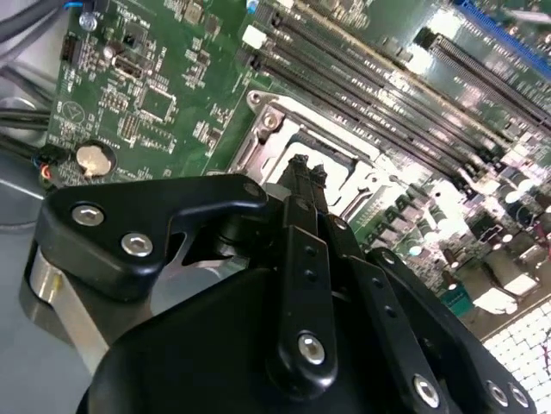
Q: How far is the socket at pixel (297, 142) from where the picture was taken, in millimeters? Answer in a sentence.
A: The distance between the lens and the socket at pixel (297, 142) is 186 mm.
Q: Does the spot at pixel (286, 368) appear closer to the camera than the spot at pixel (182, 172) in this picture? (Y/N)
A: Y
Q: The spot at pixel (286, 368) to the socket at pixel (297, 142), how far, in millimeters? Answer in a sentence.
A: Measured in 3D, the distance from the spot at pixel (286, 368) to the socket at pixel (297, 142) is 143 mm.
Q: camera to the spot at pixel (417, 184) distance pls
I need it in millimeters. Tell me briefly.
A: The spot at pixel (417, 184) sits 207 mm from the camera.
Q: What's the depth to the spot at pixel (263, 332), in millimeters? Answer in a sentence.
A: The distance between the camera and the spot at pixel (263, 332) comes out to 70 mm.
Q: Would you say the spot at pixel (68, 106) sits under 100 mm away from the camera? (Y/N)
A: N
